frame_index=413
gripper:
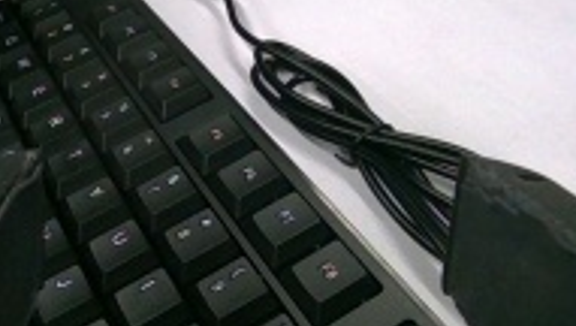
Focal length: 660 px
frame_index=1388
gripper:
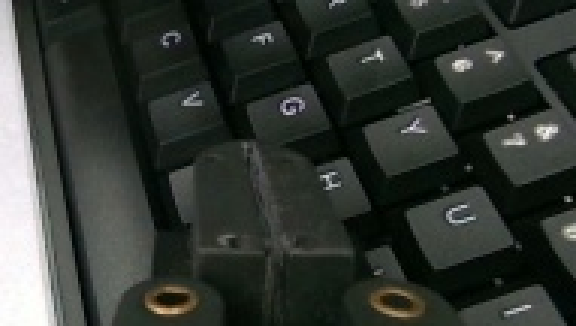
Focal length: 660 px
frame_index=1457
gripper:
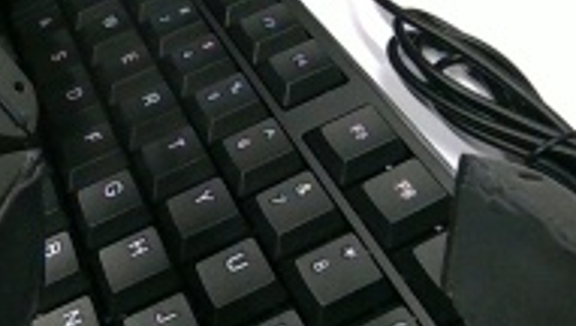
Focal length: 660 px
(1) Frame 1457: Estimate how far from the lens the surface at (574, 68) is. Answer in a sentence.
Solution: It's roughly 19.8 cm from the lens.
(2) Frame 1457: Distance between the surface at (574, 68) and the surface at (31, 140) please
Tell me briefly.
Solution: 15.3 cm
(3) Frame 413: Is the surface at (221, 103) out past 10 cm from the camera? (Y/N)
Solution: Y.
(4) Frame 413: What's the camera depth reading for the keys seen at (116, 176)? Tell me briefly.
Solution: About 19.5 cm from the camera.
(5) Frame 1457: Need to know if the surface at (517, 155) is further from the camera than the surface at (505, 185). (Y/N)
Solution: Y.
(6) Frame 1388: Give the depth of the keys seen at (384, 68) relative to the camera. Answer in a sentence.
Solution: I'd say 13.8 cm.
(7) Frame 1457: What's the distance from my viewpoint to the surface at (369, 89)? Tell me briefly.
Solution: Maybe 17.4 cm.
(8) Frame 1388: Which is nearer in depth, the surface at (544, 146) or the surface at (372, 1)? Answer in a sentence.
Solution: The surface at (544, 146) is nearer.
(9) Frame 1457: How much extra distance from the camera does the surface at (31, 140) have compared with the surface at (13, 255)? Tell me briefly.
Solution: Around 9.3 cm, I think.
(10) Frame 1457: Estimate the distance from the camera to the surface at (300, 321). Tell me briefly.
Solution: About 13.4 cm from the camera.
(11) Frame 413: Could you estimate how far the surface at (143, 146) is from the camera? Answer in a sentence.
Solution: The surface at (143, 146) sits about 19.7 cm away.
